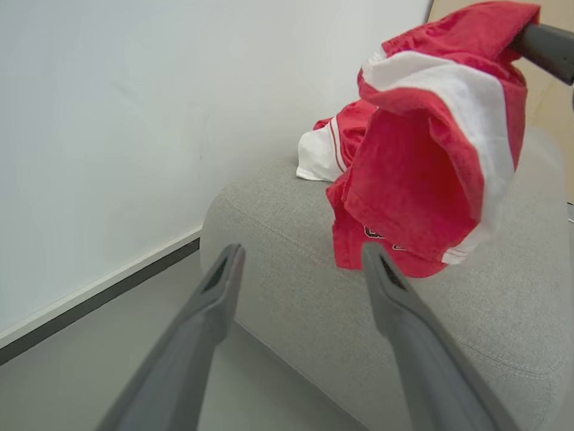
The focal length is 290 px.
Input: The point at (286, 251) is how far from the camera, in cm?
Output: Around 41.4 cm
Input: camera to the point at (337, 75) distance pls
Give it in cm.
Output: Around 97.0 cm
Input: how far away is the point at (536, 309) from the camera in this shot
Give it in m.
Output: Around 0.322 m
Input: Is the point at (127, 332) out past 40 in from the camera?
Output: No
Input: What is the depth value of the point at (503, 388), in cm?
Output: Around 27.9 cm
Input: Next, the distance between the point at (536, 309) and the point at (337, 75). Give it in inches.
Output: Around 34.4 in
